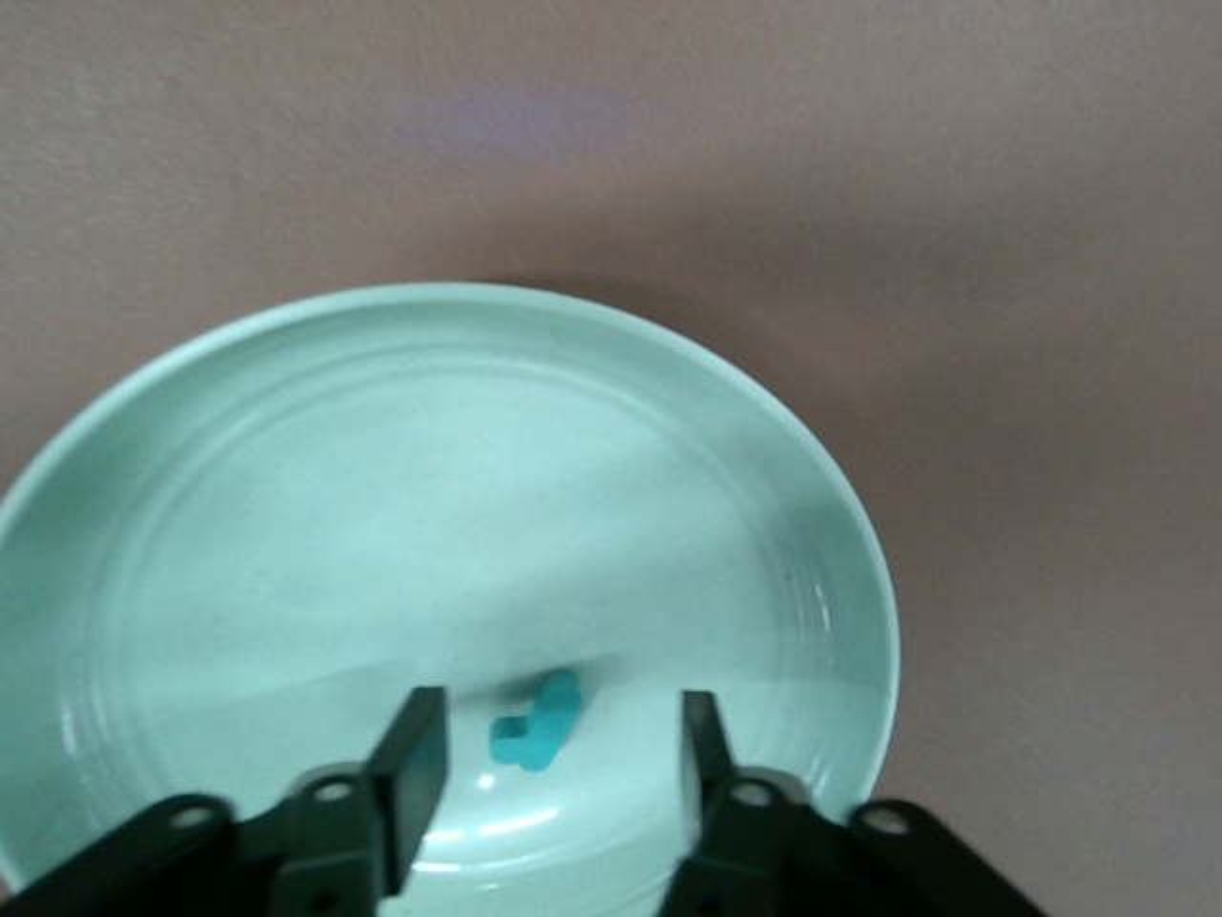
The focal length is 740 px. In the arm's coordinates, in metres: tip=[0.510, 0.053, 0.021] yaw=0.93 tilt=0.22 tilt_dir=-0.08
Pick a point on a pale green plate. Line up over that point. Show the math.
Pale green plate: pixel (367, 495)
Spot straight below the gripper: (561, 677)
Gap right in the image ≈ -0.041 m
Gap up in the image ≈ 0.050 m
Image right, in the arm's axes = (cos(yaw), sin(yaw)) = (cos(0.93), sin(0.93)) = (0.598, 0.802)
Image up, in the arm's axes = (-sin(yaw), cos(yaw)) = (-0.802, 0.598)
Move = gap right × image right + gap up × image up = -0.041 × (0.598, 0.802) + 0.050 × (-0.802, 0.598) = (-0.065, -0.003) m
Goal = tip + move = (0.510, 0.053) + (-0.065, -0.003) = (0.445, 0.050) m
Length of the move = √((-0.065)² + (-0.003)²) = 0.065 m
Lined up before the move (within 0.02 m)? 0.065 ≥ 0.02, so no
